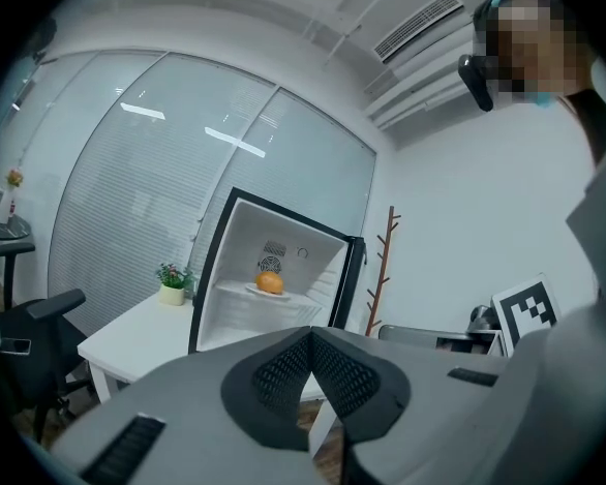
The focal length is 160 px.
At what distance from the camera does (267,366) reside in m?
0.060

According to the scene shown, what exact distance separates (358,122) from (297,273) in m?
1.516

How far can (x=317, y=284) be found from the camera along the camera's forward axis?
586 mm

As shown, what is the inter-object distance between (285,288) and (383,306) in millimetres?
840

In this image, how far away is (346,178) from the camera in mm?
1163

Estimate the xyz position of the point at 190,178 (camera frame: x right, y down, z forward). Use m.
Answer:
(-0.624, -0.356, 0.740)

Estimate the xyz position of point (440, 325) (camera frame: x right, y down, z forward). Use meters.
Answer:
(0.808, 0.494, 0.661)

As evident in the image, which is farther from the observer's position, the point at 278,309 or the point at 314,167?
the point at 314,167

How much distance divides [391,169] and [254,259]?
5.208 feet

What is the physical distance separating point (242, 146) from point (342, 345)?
3.572 feet

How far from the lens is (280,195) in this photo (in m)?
0.948

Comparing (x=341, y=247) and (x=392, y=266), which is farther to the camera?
(x=392, y=266)

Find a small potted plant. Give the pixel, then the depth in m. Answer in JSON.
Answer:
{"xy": [171, 282], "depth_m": 0.588}

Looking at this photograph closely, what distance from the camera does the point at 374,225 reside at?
1239 mm

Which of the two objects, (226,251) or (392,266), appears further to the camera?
(392,266)

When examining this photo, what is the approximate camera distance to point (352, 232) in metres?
1.168

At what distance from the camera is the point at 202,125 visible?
748 millimetres

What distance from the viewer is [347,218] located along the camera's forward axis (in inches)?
45.47
